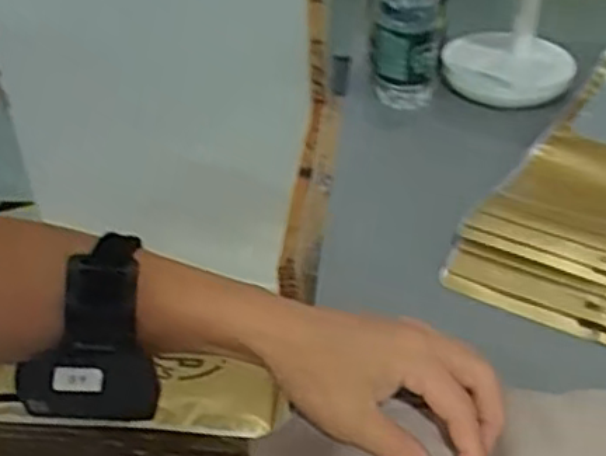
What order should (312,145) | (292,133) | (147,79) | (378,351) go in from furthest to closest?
(147,79) > (292,133) > (312,145) > (378,351)

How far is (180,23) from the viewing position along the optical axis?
983 mm

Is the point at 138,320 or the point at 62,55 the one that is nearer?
the point at 138,320

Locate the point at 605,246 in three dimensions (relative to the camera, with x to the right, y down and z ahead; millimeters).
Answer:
(218, 12, 578)

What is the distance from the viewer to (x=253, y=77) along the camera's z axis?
36.46 inches

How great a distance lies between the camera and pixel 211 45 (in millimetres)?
968

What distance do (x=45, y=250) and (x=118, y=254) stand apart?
0.120ft

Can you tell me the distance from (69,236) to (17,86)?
740mm

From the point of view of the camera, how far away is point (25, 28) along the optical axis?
3.597ft

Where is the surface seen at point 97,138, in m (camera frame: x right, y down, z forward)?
(-0.266, -0.115, 1.133)

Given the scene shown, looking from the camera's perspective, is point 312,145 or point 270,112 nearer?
point 312,145

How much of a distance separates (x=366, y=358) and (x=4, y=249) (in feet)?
0.654

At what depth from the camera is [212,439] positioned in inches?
33.96

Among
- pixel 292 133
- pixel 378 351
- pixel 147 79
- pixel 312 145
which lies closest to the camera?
pixel 378 351

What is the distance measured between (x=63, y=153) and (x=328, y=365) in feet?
2.675

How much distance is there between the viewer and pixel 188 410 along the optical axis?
0.866m

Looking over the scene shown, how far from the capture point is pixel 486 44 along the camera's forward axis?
87.2 cm

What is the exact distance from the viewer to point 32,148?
3.910ft

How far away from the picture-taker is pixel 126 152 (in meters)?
1.129

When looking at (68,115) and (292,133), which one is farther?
(68,115)

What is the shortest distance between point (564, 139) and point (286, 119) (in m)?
0.309

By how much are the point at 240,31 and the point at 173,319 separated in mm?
529

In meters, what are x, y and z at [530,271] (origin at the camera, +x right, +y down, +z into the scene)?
(0.165, 0.031, 0.587)
